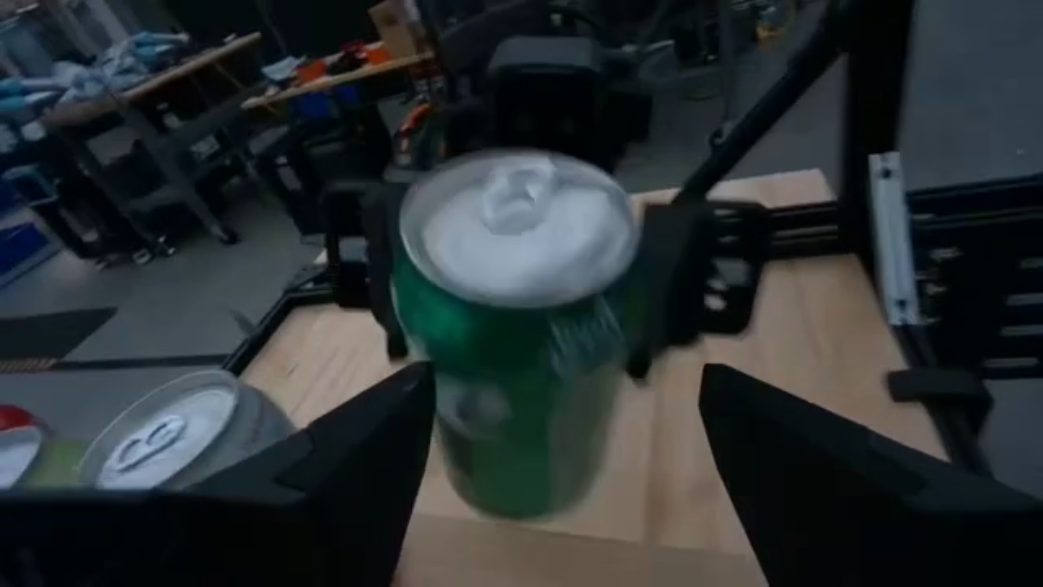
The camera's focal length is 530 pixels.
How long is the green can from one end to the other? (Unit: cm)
10.9 cm
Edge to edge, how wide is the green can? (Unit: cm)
5.6 cm
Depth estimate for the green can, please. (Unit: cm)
11.4 cm
